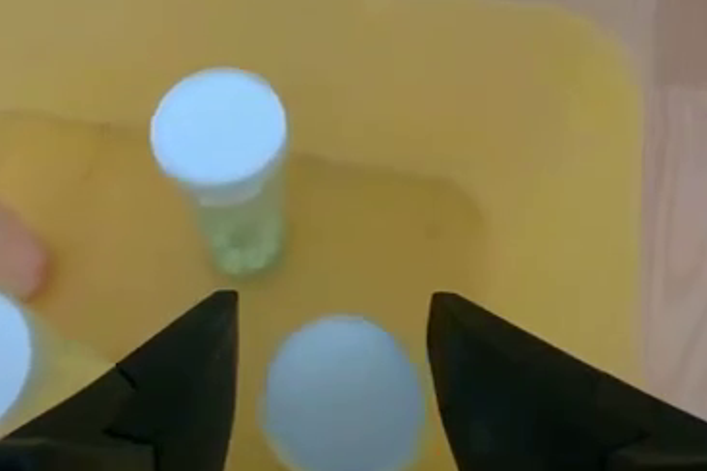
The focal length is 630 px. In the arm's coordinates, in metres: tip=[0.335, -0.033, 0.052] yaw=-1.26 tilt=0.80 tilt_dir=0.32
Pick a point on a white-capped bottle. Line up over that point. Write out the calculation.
White-capped bottle: pixel (340, 402)
Going straight down, the gripper lands at: (333, 332)
Error right in the image ≈ 0.001 m
Error up in the image ≈ -0.014 m
Image right, in the arm's axes = (cos(yaw), sin(yaw)) = (cos(-1.26), sin(-1.26)) = (0.306, -0.952)
Image up, in the arm's axes = (-sin(yaw), cos(yaw)) = (0.952, 0.306)
Move = error right · image right + error up · image up = 0.001 · (0.306, -0.952) + (-0.014) · (0.952, 0.306) = (-0.013, -0.005) m
Goal = tip + move = (0.335, -0.033) + (-0.013, -0.005) = (0.322, -0.038) m
Distance to move = √((-0.013)² + (-0.005)²) = 0.014 m
Lined up to begin with (within 0.02 m)? 0.014 < 0.02, so yes
